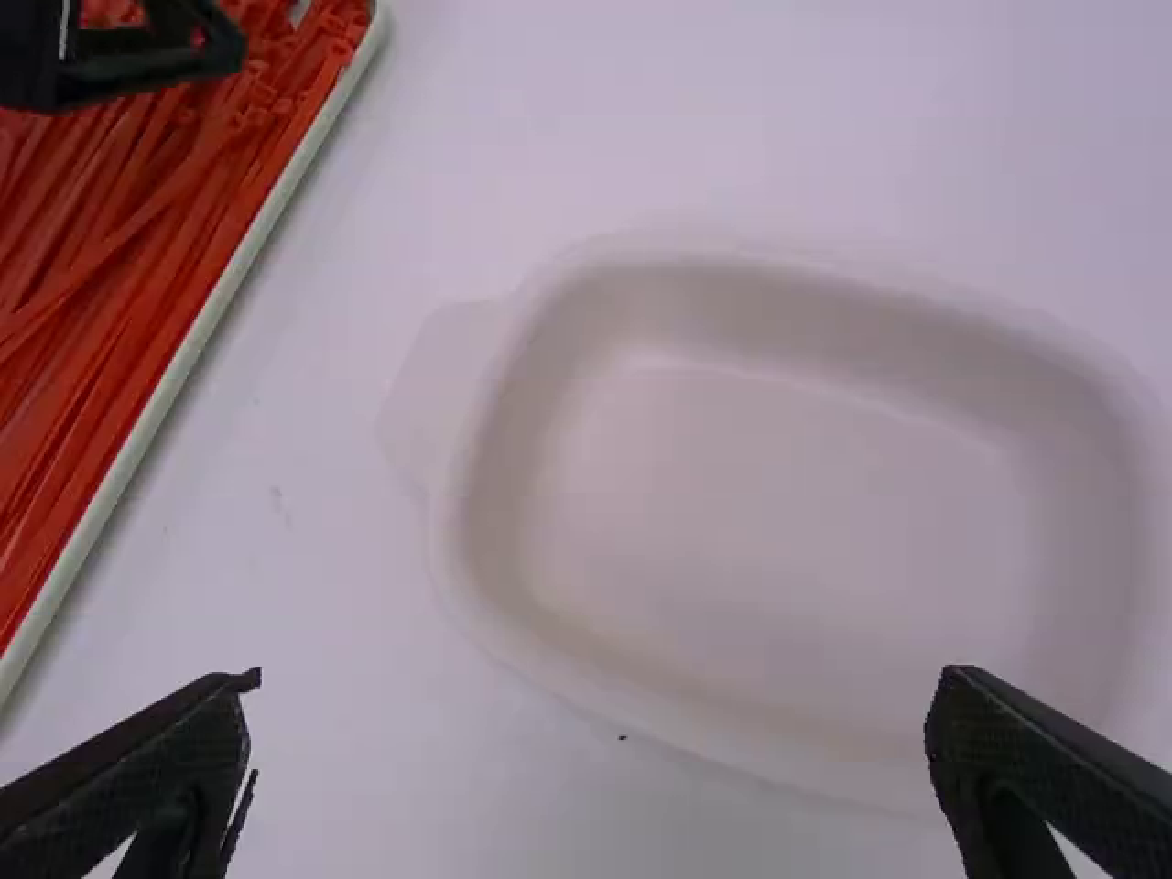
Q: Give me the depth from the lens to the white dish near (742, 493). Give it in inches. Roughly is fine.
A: About 9 in
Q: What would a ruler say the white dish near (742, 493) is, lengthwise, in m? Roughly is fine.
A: About 0.23 m
